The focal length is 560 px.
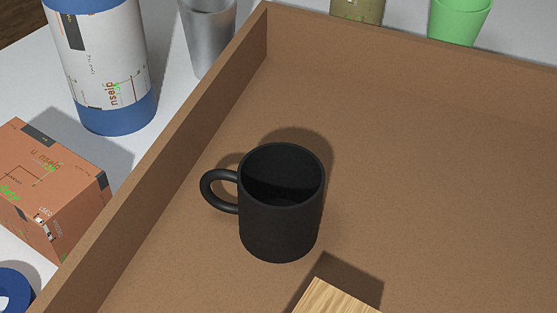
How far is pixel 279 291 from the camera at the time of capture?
482 millimetres

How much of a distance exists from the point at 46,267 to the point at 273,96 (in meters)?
0.307

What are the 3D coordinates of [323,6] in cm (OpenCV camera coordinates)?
(6.3, -21.3, 79.0)

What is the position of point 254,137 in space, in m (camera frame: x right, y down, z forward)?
(-0.026, -0.021, 0.607)

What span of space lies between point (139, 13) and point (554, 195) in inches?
17.70

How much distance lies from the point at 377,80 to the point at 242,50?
16.8 centimetres

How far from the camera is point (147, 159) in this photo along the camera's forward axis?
0.485 meters

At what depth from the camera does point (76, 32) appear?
505 millimetres

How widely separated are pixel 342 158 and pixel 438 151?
104mm

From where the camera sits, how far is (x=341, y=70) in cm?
67.7

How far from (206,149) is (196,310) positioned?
0.185 metres

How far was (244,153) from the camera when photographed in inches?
23.23

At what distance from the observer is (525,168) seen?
58.7 centimetres

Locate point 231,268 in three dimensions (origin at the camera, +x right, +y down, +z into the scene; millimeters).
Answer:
(-42, 99, 497)

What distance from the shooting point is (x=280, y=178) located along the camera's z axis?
1.717 feet

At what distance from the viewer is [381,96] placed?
65.8 cm

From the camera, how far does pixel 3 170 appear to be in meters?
0.472

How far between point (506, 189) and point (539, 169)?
0.165 feet
